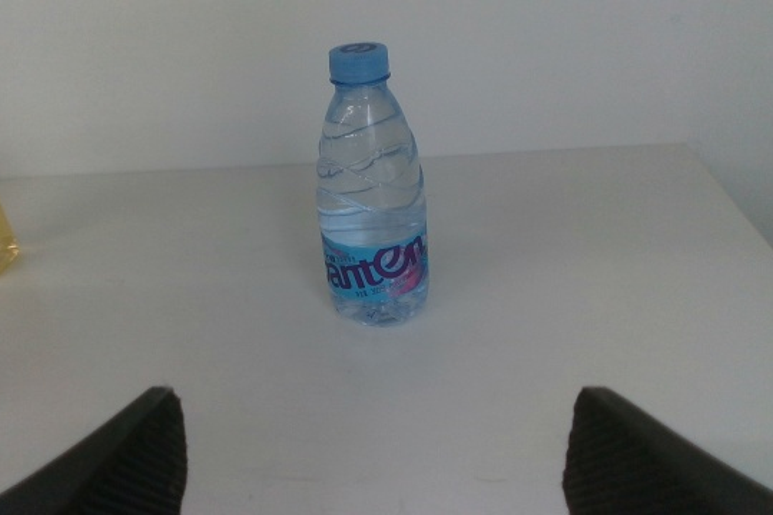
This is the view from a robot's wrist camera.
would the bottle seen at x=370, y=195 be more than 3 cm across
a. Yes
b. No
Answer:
a
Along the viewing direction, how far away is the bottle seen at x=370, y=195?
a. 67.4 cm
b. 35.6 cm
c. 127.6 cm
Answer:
b
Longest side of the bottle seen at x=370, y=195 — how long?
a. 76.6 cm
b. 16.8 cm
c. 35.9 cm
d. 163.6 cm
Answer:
b
